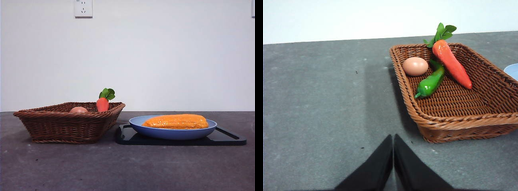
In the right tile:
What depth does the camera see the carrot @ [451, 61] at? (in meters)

roughly 0.405 m

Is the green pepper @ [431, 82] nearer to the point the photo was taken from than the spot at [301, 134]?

no

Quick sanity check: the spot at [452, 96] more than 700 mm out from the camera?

no

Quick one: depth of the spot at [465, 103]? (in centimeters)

roughly 34.0 cm

